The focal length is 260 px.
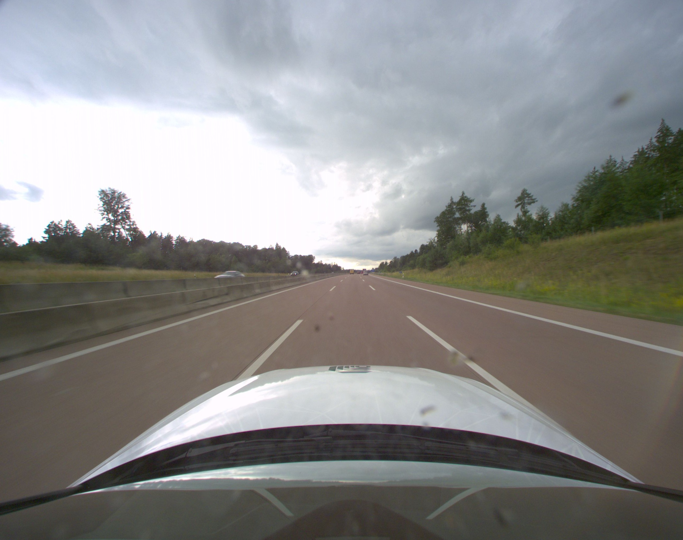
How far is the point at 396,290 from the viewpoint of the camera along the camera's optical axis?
62.1ft

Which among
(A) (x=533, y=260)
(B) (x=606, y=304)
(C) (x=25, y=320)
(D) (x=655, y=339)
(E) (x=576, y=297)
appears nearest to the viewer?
(C) (x=25, y=320)

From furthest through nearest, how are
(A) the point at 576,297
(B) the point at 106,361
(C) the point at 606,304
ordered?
1. (A) the point at 576,297
2. (C) the point at 606,304
3. (B) the point at 106,361

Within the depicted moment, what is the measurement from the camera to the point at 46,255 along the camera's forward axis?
47.7m

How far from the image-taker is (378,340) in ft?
18.1

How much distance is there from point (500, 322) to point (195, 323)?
8.86 meters

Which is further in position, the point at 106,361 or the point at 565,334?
the point at 565,334

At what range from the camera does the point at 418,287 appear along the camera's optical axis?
71.1 feet

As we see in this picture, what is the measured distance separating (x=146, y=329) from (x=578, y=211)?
137 feet

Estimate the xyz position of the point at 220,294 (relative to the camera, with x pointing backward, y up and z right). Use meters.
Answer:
(-12.58, -1.24, -6.19)

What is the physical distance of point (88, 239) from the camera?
51410mm

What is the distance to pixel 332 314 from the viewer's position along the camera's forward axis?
9058 millimetres

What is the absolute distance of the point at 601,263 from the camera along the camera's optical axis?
15.6 m

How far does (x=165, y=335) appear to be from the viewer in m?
6.26

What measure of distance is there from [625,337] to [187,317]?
39.1 feet

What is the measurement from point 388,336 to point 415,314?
10.2 feet

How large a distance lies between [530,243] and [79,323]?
31968mm

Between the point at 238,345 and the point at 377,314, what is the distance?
4.71 metres

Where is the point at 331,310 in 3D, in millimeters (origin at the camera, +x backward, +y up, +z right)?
(-9734, -1591, -562)

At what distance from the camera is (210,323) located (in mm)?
7585

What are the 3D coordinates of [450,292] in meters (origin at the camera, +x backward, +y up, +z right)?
(-16.93, -1.57, 6.94)

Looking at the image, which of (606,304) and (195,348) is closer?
(195,348)

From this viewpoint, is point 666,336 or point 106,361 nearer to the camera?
point 106,361
